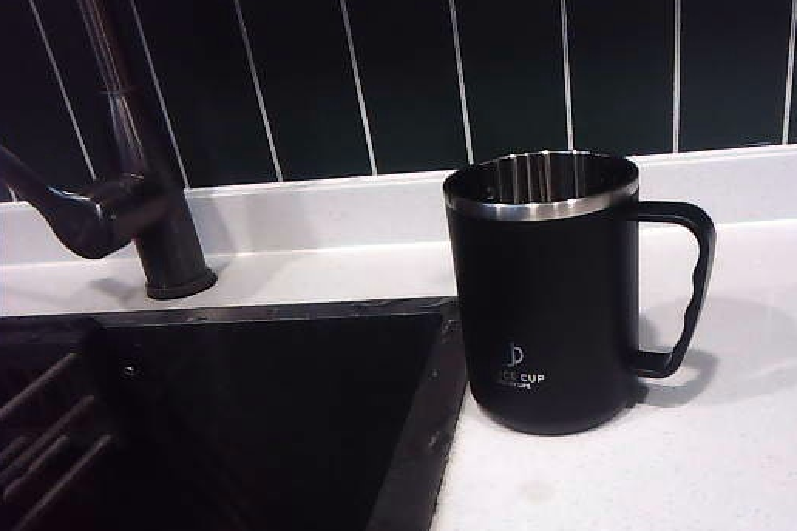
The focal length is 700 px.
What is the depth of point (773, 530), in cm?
25.7
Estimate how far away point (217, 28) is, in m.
0.51
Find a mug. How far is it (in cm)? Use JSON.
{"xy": [555, 292], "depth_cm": 28.4}
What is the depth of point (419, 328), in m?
0.44
